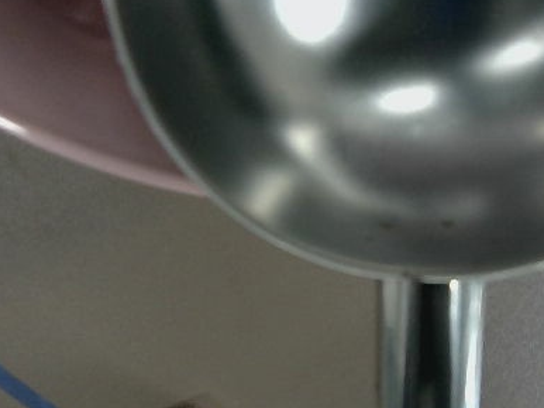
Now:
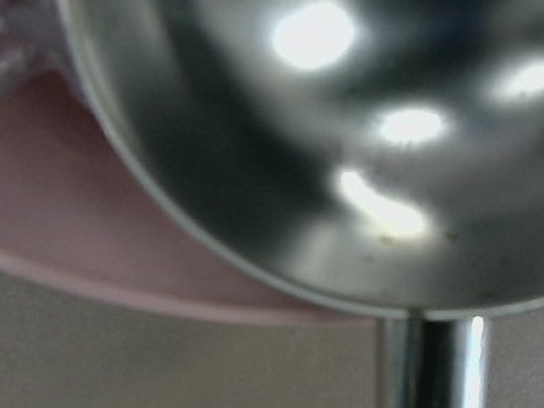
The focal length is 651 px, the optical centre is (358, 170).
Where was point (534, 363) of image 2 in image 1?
hidden
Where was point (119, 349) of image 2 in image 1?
[106, 223]
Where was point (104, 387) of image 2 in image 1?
[96, 255]
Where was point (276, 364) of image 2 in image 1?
[247, 237]
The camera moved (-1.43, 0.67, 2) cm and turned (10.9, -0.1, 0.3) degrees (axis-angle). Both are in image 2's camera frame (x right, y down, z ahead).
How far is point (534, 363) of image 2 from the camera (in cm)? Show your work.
Same point in image 1: hidden, so can't triangulate
Estimated depth ≈ 23.6 cm
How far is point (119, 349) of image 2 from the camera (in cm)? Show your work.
Same point in image 1: (106, 223)
Lens distortion: small
Corrected for the turn = (106, 223) rotated by (-10.9, 0.1, -0.3) degrees = (99, 353)
Parallax in x = 99 − 119 = -20 px
Pixels from centre = 99 − 358 = -259 px
Depth = (focal length × move right − pixels from centre × move ahead) ÷ parallax = (651 × (-1.43) − (-259) × 2) ÷ (-20) = (-930.93 − (-518)) ÷ (-20) = -412.93 ÷ (-20) = 20.6 cm
